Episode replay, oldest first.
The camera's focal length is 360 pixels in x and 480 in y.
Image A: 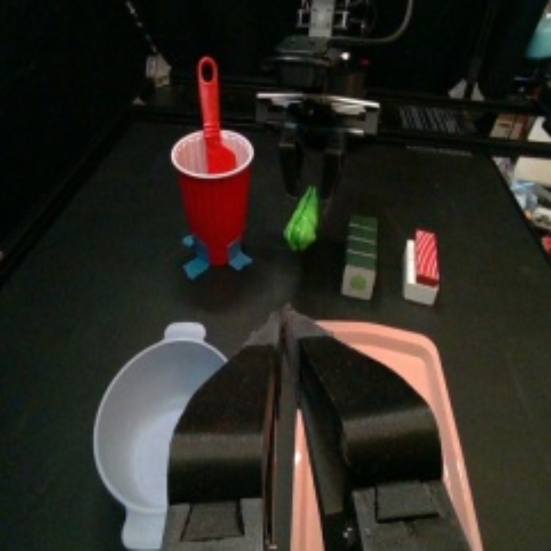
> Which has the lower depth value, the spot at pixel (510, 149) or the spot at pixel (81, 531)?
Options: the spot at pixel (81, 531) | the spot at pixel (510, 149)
the spot at pixel (81, 531)
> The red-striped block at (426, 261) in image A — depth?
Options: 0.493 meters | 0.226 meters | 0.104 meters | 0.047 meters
0.493 meters
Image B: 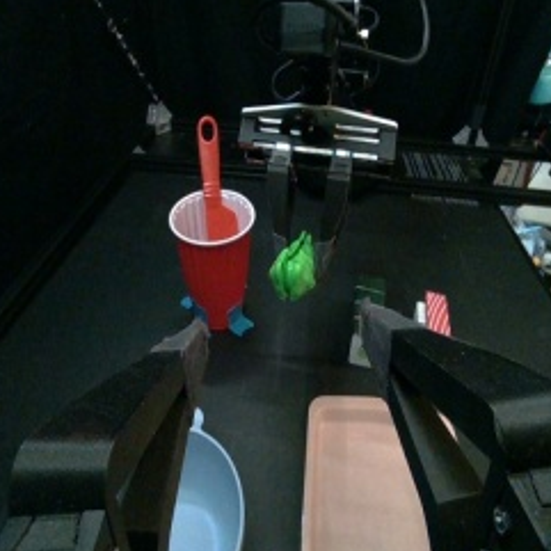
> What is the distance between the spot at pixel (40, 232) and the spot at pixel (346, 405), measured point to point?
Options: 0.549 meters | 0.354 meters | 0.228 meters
0.549 meters
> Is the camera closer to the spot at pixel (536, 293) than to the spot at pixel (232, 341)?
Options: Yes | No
No
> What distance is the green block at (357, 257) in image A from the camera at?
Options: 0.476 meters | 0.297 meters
0.476 meters
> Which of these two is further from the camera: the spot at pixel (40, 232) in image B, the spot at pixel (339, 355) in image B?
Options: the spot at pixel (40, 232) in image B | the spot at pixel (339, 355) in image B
the spot at pixel (40, 232) in image B
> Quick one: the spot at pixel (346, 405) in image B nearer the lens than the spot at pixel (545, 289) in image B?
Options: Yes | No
Yes
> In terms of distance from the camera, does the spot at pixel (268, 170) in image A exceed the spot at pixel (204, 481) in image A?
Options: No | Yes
Yes
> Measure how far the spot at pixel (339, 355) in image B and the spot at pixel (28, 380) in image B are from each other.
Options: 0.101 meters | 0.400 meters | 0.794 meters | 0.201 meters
0.400 meters
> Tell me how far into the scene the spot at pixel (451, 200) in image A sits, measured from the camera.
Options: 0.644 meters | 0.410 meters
0.644 meters
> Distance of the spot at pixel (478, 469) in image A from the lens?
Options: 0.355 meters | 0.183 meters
0.355 meters
